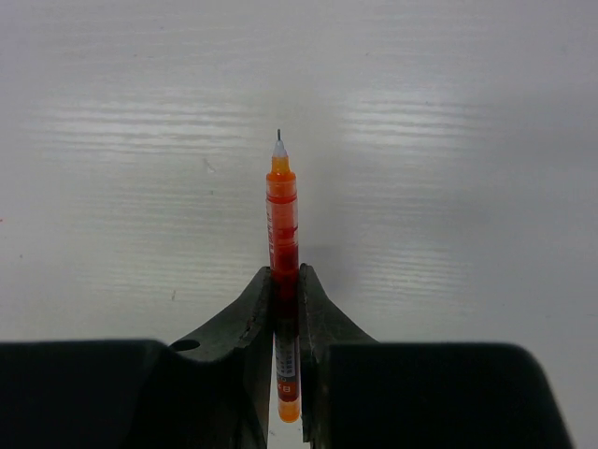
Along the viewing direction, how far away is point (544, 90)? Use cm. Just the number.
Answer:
15.5
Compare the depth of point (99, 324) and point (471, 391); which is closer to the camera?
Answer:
point (471, 391)
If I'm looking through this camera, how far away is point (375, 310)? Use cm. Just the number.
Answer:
18.0
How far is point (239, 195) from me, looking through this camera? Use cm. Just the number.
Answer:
16.9
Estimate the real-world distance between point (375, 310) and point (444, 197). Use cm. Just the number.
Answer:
6.2
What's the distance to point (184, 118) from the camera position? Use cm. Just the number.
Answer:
16.2
